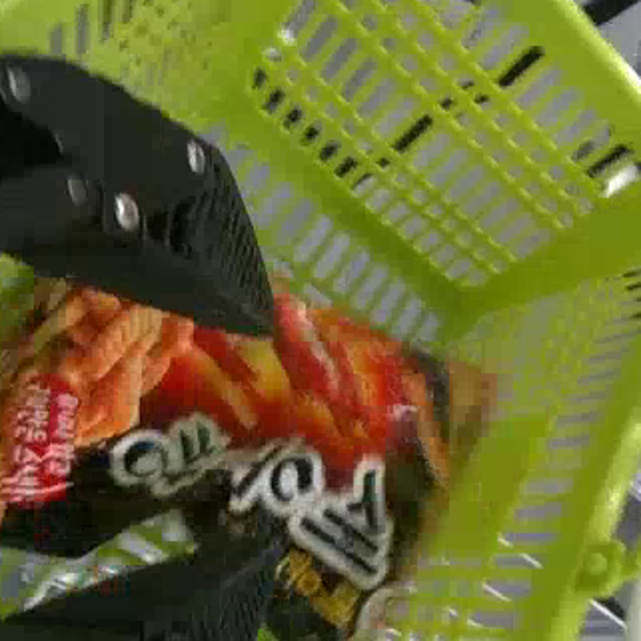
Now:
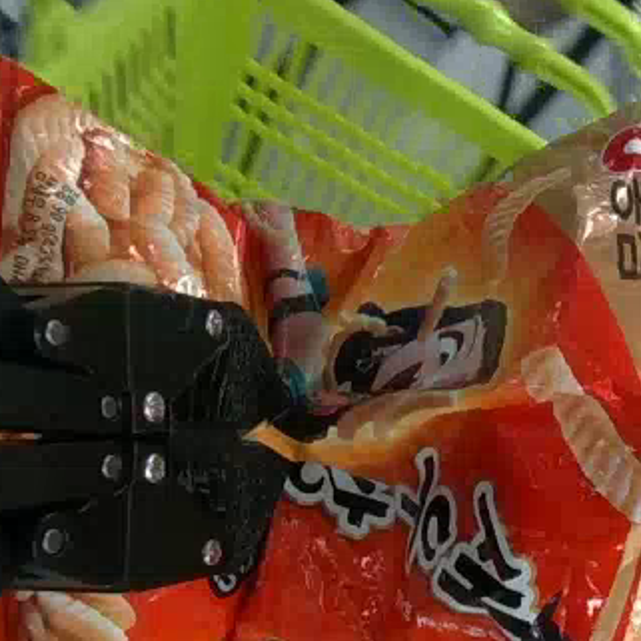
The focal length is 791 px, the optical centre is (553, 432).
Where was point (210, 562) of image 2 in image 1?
on the gripper
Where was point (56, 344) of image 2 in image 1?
on the gripper
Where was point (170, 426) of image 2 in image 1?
on the gripper
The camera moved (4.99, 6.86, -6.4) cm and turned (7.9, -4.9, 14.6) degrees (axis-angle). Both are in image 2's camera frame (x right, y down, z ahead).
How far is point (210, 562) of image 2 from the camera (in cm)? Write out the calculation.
In image 1: it moves with the camera, so can't triangulate
Estimated depth ≈ 14.7 cm
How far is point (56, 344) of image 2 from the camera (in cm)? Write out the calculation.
In image 1: it moves with the camera, so can't triangulate
Estimated depth ≈ 11.1 cm
